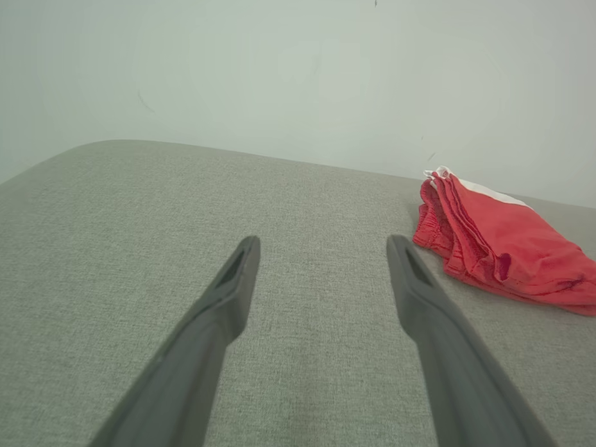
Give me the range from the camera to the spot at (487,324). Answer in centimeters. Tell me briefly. I'd estimate 23.4cm.
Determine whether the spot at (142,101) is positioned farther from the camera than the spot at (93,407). yes
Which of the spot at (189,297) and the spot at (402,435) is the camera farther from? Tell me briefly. That would be the spot at (189,297).
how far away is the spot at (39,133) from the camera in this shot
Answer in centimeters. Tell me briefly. It's roughly 66.5cm from the lens.
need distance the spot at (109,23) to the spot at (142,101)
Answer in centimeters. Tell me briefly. approx 13.3cm
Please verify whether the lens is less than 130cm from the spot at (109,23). yes
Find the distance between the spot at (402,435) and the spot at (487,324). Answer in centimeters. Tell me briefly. I'd say 11.9cm.
